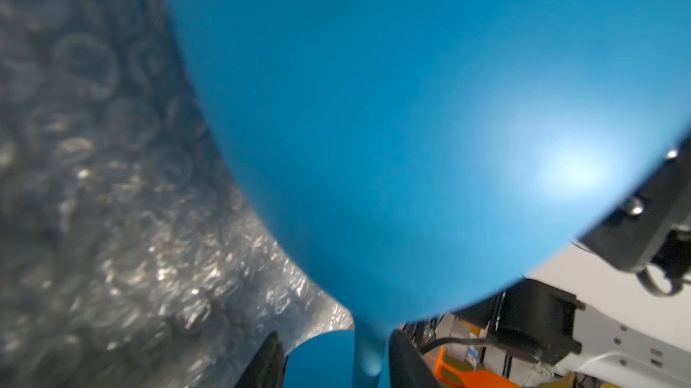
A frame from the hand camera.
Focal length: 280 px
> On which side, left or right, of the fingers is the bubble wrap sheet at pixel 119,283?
left
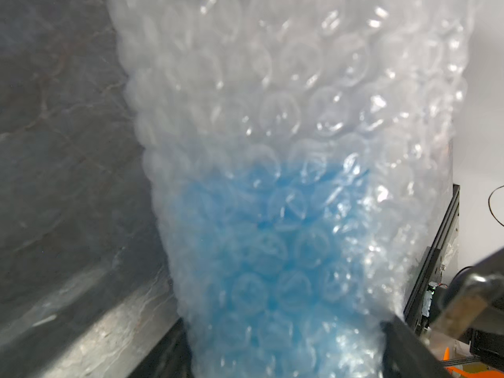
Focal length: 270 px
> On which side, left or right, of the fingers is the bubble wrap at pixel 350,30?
right
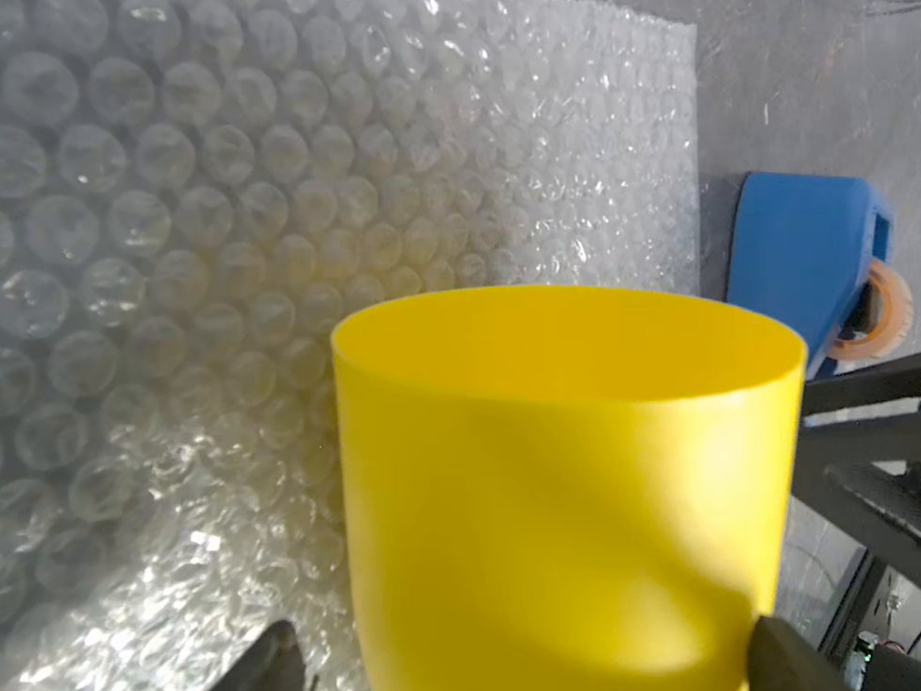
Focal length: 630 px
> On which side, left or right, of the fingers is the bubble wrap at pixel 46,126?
left
